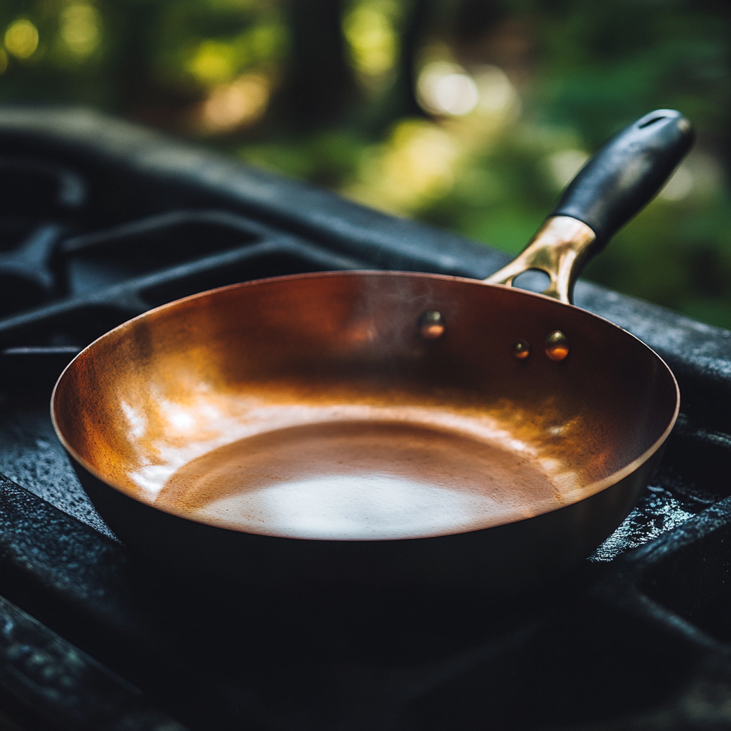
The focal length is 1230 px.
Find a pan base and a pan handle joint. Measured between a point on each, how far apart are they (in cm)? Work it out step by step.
Pan base: pixel (360, 482), depth ~ 53.4 cm
Pan handle joint: pixel (553, 256), depth ~ 59.8 cm
Gap in the image plane ~ 13.9 cm
Depth gap = 59.8 - 53.4 = 6.4 cm
Total distance = sqrt(gap in the image plane**2 + depth gap**2) = sqrt(13.9**2 + 6.4**2) = 15.3 cm
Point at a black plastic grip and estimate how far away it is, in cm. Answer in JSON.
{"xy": [626, 173], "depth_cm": 62.6}
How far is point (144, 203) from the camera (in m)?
0.879
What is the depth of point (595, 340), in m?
0.564
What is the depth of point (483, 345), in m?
0.619
